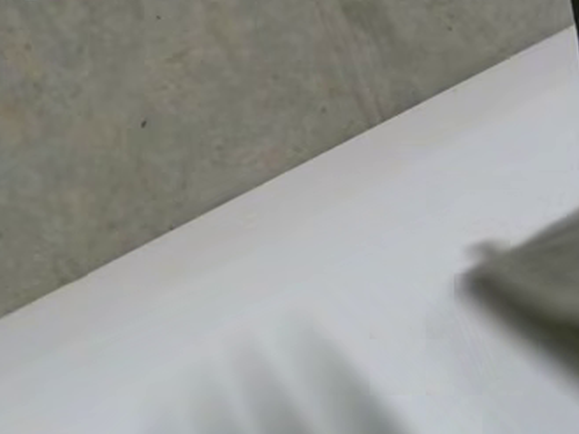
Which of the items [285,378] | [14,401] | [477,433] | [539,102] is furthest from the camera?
[539,102]

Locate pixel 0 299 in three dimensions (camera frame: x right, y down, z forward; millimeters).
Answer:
(-252, 71, 622)

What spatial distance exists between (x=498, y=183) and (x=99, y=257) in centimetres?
37.0

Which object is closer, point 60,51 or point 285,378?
point 285,378

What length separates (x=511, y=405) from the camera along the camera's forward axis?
0.849 ft

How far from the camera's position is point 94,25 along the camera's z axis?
23.41 inches

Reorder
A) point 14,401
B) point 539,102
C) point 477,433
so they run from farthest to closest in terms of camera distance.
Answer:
point 539,102 > point 14,401 > point 477,433

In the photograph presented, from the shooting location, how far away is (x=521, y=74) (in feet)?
2.074

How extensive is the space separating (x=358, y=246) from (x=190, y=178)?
9.90 inches

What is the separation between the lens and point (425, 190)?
18.75 inches

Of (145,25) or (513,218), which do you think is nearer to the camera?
(513,218)

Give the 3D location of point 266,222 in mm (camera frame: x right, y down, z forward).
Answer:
(-18, 3, 554)

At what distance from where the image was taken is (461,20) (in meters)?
0.684

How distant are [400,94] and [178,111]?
0.722 ft

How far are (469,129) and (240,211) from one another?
0.208 m

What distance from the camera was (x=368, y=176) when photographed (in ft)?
1.812

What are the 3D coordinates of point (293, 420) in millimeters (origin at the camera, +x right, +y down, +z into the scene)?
(2, 88, 309)

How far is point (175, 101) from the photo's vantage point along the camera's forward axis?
0.626m

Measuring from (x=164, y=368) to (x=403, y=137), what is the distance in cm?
30.8

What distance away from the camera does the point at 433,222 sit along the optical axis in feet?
1.399

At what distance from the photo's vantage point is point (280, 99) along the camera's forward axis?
2.139 feet

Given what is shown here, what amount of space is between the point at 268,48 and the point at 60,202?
0.768ft

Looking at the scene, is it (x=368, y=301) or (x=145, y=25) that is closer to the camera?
(x=368, y=301)
